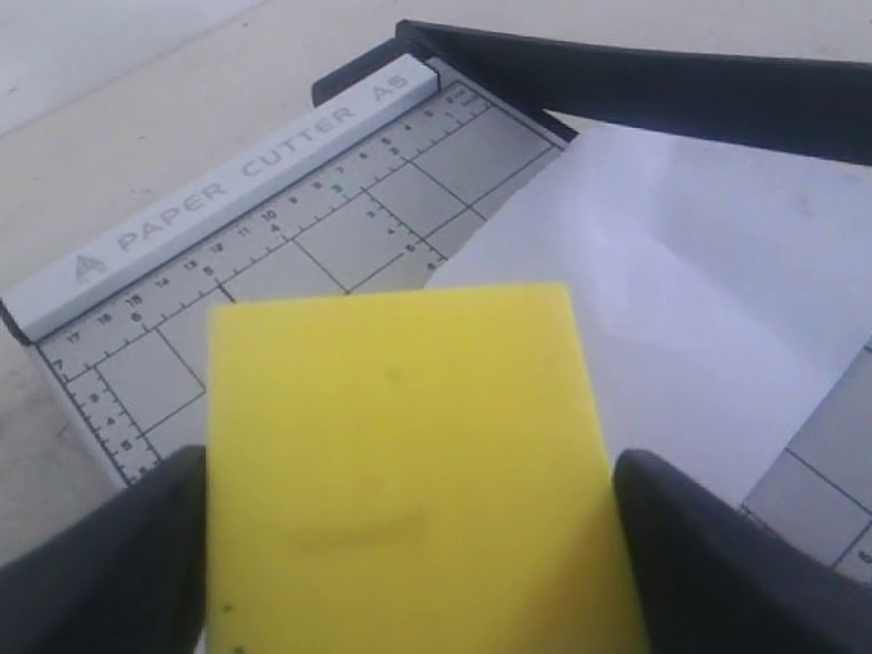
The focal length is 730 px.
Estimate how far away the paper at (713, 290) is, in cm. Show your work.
Physical size ≈ 10.6 cm
Opposite edges: (552, 163), (832, 384)
Size in the image = √((832 - 552)² + (384 - 163)²) = 357 px
Depth = focal length · physical size / size in the image = 730 · 10.6 / 357 = 21.7 cm
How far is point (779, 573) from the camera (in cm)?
8.1
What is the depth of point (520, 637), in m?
0.098
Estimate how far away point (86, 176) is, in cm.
32.0
